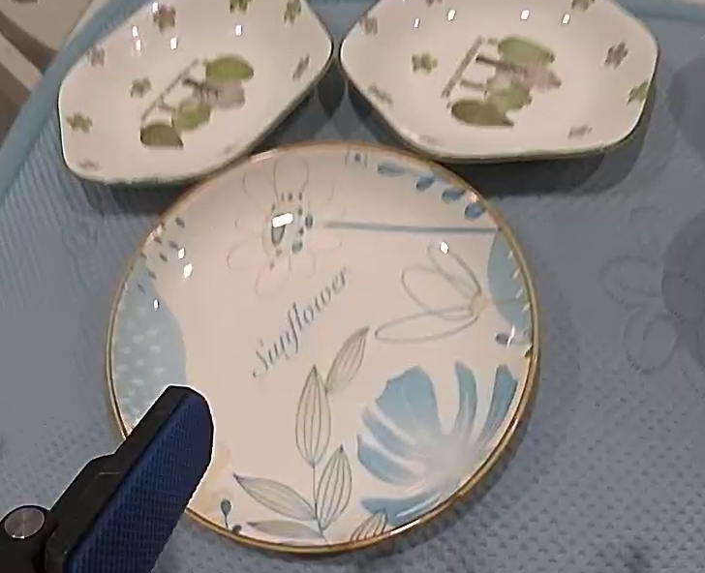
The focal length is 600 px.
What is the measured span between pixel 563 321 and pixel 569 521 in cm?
9.7

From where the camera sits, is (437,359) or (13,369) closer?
(437,359)

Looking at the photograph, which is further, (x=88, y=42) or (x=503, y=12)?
(x=88, y=42)

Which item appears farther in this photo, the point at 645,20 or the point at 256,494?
the point at 645,20

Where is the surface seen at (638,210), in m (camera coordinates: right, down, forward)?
(0.155, -0.040, 0.296)

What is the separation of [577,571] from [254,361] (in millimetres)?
175

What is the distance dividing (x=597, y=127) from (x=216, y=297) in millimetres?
226

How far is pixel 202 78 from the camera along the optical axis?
1.261 ft

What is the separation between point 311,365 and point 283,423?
0.031 meters

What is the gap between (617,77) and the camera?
323 millimetres

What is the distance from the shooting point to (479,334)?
0.269 m

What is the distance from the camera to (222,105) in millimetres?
368

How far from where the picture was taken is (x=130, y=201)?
348mm

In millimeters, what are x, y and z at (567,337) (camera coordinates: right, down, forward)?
(102, 26, 272)

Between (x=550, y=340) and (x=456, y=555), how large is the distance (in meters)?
0.110

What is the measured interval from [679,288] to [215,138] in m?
0.281

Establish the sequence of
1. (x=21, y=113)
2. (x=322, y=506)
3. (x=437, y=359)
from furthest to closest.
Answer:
(x=21, y=113)
(x=437, y=359)
(x=322, y=506)

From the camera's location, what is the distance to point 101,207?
351 mm

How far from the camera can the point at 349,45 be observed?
13.43 inches

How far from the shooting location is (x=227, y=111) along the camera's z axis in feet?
1.194

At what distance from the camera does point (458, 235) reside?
287 mm

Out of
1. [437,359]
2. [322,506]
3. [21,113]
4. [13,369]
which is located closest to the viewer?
[322,506]

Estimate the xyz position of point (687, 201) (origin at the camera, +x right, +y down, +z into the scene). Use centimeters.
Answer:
(18.6, -4.5, 29.3)
